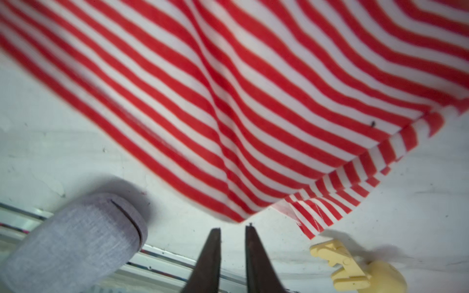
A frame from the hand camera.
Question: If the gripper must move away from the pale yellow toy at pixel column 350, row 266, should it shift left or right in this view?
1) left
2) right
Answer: 1

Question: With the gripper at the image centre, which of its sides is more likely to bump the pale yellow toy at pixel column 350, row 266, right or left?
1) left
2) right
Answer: 2

